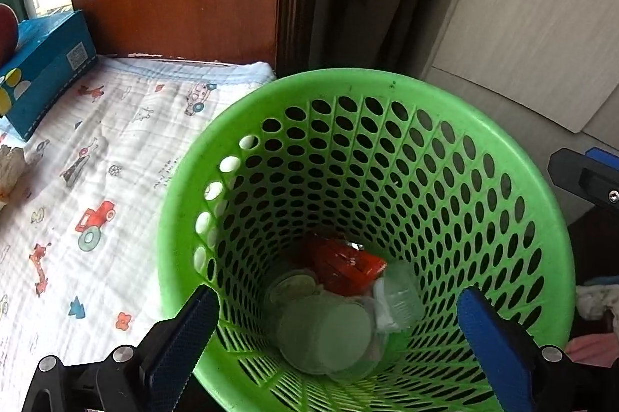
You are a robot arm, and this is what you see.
the red wrapper at (346,268) is the destination; in depth from the camera, the green perforated basket at (366,78) goes farther
In this shot, the vertical image direction of the red wrapper at (346,268) with respect to the green perforated basket at (366,78) is down.
